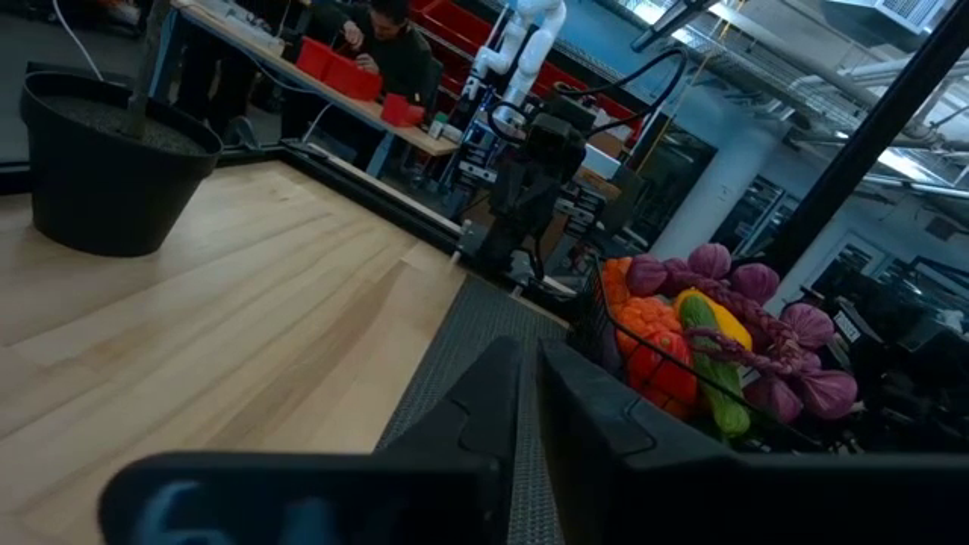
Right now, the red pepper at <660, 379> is 41.0 cm from the gripper tips.
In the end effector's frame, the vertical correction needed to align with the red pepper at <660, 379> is 20.2 cm down.
